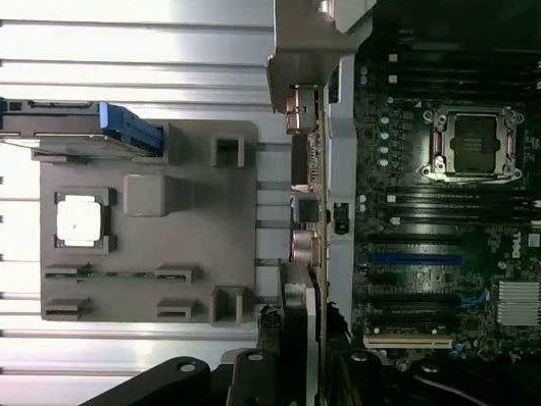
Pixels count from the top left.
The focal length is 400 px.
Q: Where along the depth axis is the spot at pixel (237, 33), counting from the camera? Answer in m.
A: Approximately 0.412 m
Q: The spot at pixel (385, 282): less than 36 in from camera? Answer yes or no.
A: Yes
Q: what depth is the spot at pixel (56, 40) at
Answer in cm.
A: Approximately 41.6 cm
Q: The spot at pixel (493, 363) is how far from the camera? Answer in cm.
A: Approximately 39.2 cm
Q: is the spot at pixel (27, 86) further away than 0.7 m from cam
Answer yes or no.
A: No
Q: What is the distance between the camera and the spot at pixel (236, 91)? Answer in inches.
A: Approximately 16.3 in
